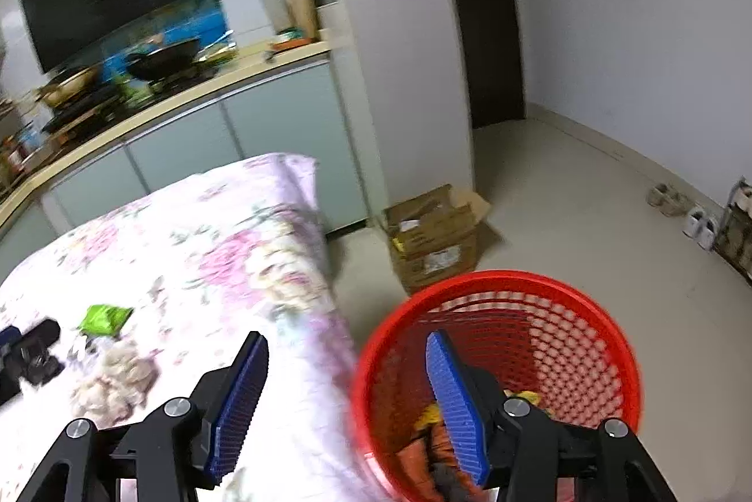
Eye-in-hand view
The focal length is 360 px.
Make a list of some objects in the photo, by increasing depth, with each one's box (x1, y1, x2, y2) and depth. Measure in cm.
- green snack packet: [79, 304, 133, 337], 29.3 cm
- black wok: [126, 38, 199, 82], 101.4 cm
- cardboard box: [383, 185, 490, 293], 103.8 cm

